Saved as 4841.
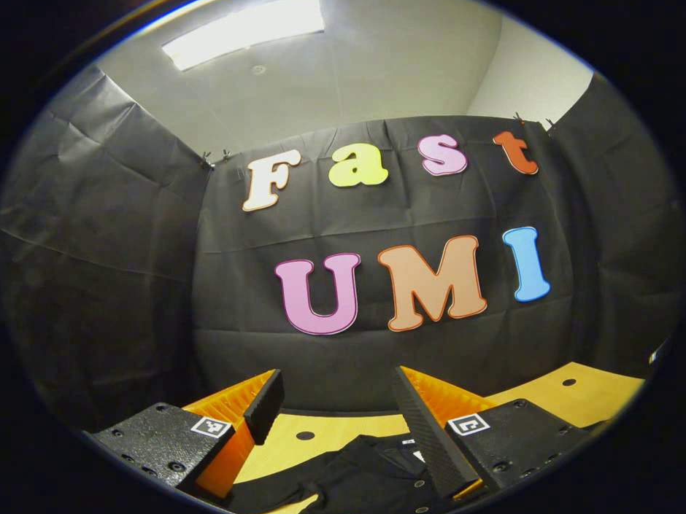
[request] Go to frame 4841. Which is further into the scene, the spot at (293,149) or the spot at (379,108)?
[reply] spot at (379,108)
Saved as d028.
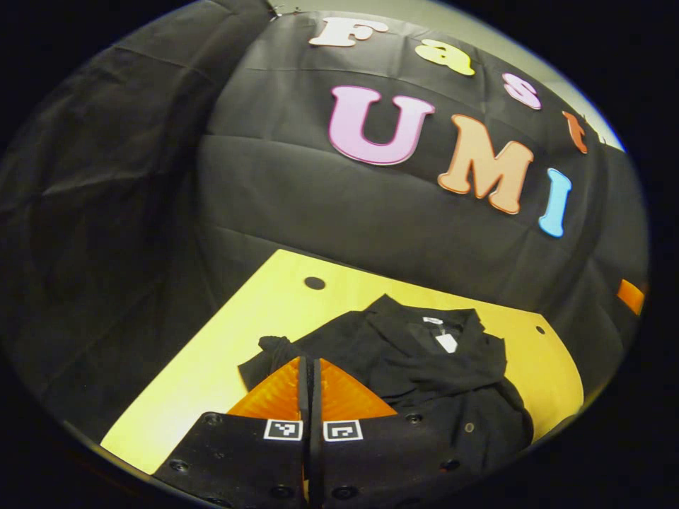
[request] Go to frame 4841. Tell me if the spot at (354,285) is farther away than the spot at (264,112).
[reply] no
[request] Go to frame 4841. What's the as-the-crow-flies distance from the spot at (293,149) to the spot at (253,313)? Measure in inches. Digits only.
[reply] 32
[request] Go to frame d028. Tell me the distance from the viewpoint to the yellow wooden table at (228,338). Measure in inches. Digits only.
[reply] 11
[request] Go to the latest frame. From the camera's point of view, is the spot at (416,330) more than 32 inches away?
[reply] no
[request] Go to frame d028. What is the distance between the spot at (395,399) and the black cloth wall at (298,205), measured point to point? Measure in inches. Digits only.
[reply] 24
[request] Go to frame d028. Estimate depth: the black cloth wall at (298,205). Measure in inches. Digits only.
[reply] 26
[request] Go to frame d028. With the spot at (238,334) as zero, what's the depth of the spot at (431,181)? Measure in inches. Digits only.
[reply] 12
